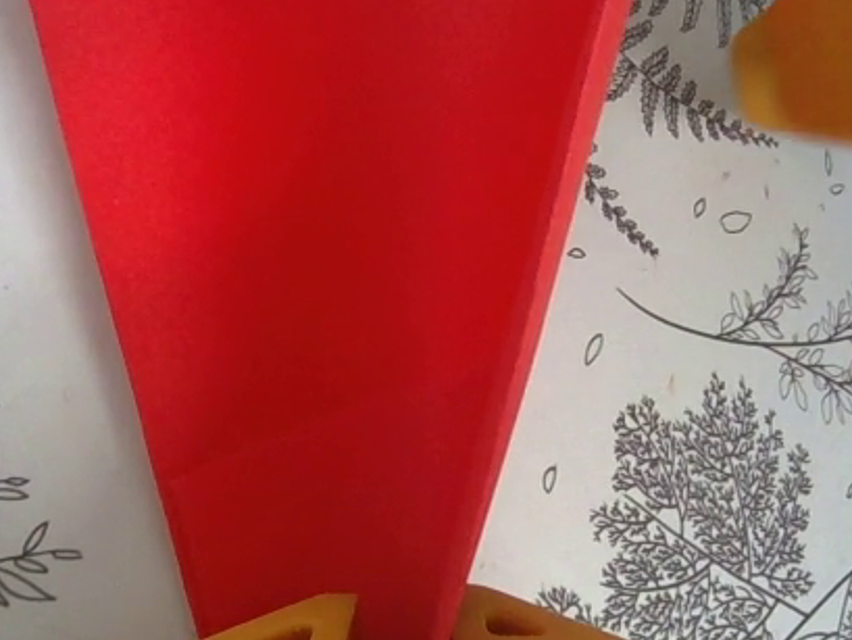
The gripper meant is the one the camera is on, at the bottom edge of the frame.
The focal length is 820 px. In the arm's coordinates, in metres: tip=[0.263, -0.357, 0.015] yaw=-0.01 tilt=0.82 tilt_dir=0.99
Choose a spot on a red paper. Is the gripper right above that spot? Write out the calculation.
Red paper: pixel (330, 40)
Going straight down, the gripper lands at: (399, 629)
Offset right in the picture ≈ -0.009 m
Offset up in the picture ≈ 0.071 m
Picture right, in the arm's axes = (cos(yaw), sin(yaw)) = (cos(-0.01), sin(-0.01)) = (1.000, -0.010)
Picture up, in the arm's axes = (-sin(yaw), cos(yaw)) = (0.010, 1.000)
Move = offset right * picture right + offset up * picture up = -0.009 * (1.000, -0.010) + 0.071 * (0.010, 1.000) = (-0.008, 0.071) m
Goal = tip + move = (0.263, -0.357) + (-0.008, 0.071) = (0.255, -0.286) m
Distance to move = sqrt((-0.008)^2 + 0.071^2) = 0.071 m
Lined up (within 0.02 m)? 0.071 >= 0.02, so no
